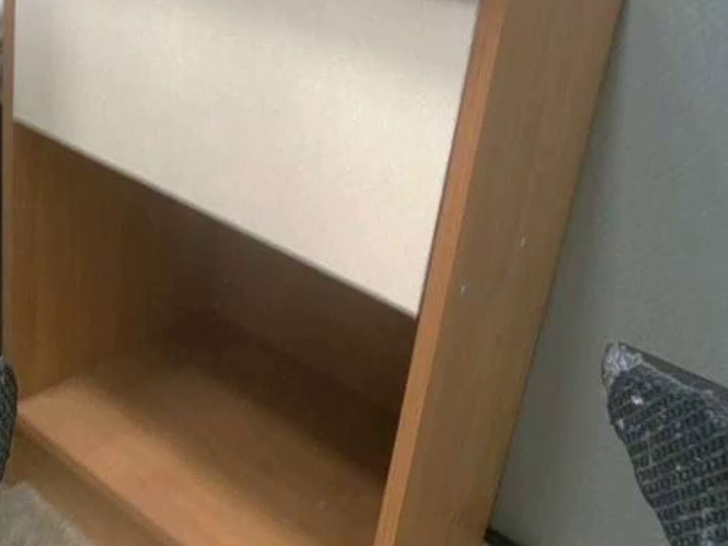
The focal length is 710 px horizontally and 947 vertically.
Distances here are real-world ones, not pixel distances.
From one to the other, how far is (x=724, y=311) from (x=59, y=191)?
0.448m

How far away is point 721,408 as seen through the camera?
0.102 meters

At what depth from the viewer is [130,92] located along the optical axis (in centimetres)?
38.4

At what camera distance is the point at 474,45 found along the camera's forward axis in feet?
1.002

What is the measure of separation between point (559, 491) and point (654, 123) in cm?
21.5

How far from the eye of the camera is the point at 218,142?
36.6 centimetres

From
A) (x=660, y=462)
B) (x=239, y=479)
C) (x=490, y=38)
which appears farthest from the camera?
(x=239, y=479)

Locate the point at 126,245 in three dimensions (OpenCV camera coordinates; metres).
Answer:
(-0.190, -0.017, 0.548)

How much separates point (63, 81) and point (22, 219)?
9.1 centimetres

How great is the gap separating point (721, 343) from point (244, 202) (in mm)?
332

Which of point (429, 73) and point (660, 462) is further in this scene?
point (429, 73)

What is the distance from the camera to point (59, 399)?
0.508 metres

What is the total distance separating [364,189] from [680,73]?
0.847 feet

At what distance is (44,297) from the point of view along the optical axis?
0.484m

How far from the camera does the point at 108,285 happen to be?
542 millimetres

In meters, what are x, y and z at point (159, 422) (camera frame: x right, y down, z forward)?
(-0.157, 0.086, 0.523)

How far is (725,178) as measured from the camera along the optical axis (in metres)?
0.489

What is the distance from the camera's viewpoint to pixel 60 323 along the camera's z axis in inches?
19.91

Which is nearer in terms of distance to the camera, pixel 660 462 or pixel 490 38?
pixel 660 462

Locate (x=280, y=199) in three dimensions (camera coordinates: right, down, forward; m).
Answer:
(-0.042, -0.027, 0.356)

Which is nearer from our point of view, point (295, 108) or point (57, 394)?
point (295, 108)

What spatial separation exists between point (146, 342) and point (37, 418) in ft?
0.425

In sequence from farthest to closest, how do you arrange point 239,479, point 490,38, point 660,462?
point 239,479 → point 490,38 → point 660,462
